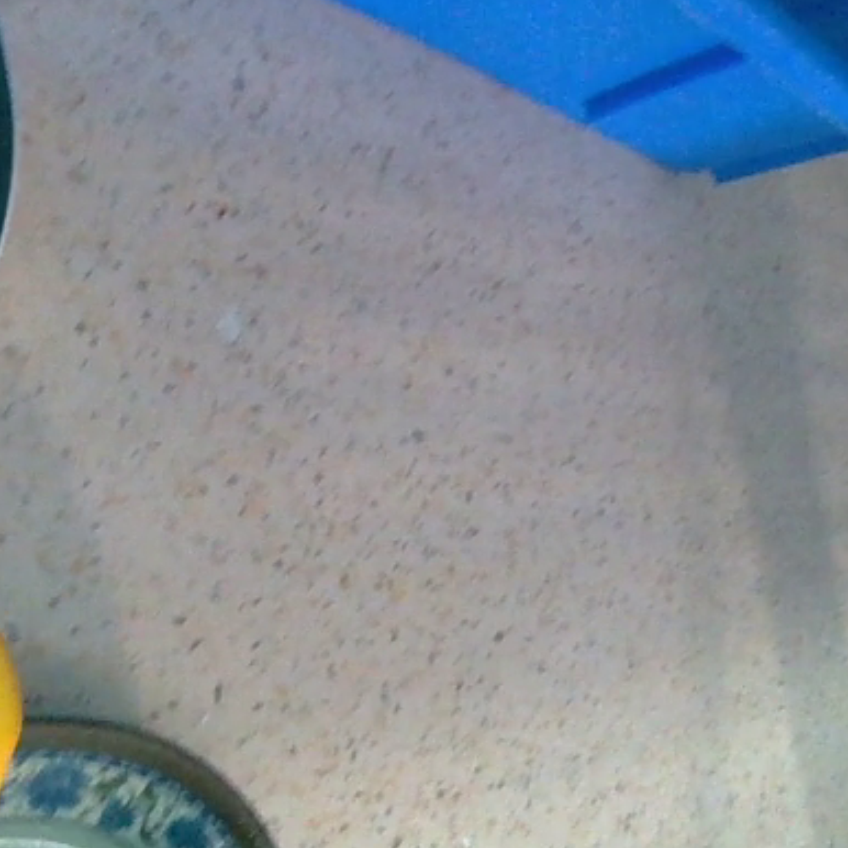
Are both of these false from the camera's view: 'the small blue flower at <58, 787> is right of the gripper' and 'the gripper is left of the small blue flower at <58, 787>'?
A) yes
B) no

A

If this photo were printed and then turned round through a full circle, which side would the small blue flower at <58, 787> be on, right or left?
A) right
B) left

B

